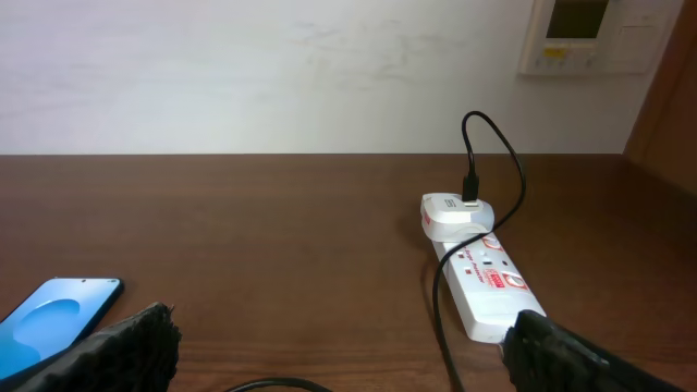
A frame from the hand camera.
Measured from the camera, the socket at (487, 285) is 31 cm away.
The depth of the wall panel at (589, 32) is 53 cm.
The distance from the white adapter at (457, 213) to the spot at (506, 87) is 34 cm.
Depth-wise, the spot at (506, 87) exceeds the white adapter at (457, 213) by 23 cm.
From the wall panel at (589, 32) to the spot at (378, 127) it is 35 cm.
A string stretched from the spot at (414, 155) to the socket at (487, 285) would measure 35 cm.
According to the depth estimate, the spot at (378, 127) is 61 cm from the camera.
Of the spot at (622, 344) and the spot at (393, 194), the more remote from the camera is the spot at (393, 194).
